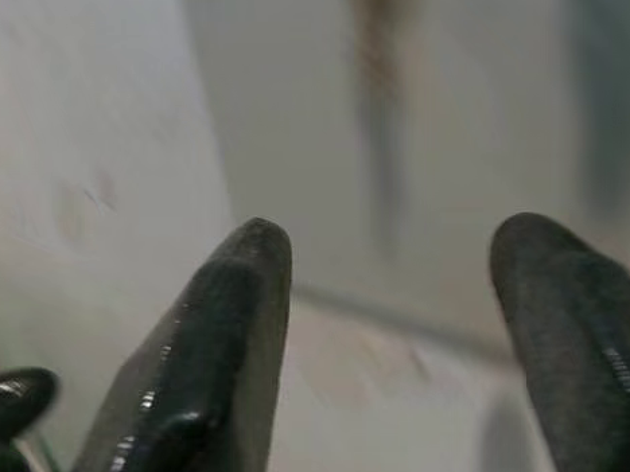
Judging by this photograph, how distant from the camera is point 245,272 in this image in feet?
0.26

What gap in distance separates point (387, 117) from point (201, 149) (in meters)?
0.12

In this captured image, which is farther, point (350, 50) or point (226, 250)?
point (350, 50)

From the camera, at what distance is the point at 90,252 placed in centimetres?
46.7

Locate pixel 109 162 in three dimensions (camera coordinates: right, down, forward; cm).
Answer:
(-13.2, -4.8, 36.0)

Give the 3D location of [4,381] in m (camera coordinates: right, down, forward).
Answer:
(-0.113, 0.053, 0.211)

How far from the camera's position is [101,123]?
13.69 inches

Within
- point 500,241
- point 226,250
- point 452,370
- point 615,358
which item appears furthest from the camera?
point 452,370

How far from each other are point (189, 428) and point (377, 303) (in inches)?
5.31

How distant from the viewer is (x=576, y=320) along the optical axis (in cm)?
6.8

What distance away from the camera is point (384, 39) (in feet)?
0.47

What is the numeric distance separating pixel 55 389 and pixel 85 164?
22.1 centimetres

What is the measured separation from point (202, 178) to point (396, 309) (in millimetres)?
125

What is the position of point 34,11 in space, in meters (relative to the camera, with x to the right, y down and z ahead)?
(-0.190, -0.153, 0.378)

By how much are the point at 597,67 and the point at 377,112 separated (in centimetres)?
6.3

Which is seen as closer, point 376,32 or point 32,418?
point 376,32

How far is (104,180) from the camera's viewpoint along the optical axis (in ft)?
1.24

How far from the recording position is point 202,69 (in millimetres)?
227

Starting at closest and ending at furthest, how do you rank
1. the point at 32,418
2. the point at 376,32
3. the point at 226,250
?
the point at 226,250 < the point at 376,32 < the point at 32,418

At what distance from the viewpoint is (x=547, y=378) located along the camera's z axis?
2.99 inches

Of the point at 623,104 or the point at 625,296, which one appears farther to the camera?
the point at 623,104

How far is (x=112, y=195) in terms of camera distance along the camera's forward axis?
377mm

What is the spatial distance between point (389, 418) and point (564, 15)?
15.7 cm
